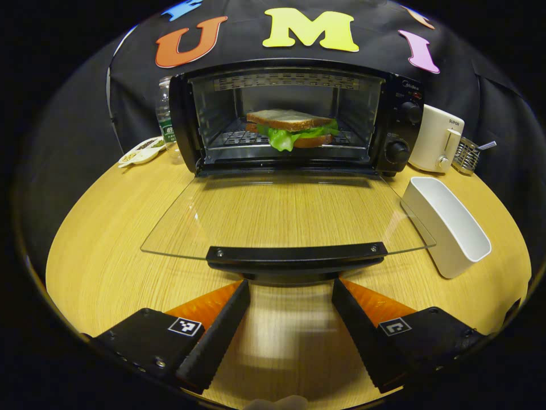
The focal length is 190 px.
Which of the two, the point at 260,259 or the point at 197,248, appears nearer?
the point at 260,259

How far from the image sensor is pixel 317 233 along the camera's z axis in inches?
7.03

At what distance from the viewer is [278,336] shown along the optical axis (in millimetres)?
104

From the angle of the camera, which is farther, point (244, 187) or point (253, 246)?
point (244, 187)

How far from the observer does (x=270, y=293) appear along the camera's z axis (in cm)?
13.6

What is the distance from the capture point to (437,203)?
17.1cm

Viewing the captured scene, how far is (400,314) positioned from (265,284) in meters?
0.111

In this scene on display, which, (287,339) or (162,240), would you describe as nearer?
(287,339)

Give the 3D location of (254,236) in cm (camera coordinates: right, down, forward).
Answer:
(-1.9, 3.6, 18.4)

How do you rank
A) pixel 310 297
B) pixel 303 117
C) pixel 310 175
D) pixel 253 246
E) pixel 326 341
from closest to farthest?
1. pixel 326 341
2. pixel 310 297
3. pixel 253 246
4. pixel 303 117
5. pixel 310 175

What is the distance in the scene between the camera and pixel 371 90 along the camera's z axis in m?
0.167

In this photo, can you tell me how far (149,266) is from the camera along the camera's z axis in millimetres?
159

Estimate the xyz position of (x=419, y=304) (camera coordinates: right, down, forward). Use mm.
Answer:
(129, 103, 99)

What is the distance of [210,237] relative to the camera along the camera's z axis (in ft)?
0.614

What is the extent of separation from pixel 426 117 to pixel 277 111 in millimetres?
263

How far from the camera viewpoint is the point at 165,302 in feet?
0.417

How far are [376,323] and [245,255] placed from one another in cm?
9.6

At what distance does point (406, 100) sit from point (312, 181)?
188 mm

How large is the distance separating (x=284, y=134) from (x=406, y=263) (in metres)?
0.217

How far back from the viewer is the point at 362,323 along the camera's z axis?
2.73 inches

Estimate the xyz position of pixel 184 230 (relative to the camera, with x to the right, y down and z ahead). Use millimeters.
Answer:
(-106, 34, 196)

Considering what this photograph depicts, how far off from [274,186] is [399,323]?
22.2 centimetres

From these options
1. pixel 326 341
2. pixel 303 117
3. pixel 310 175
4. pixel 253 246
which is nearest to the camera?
pixel 326 341
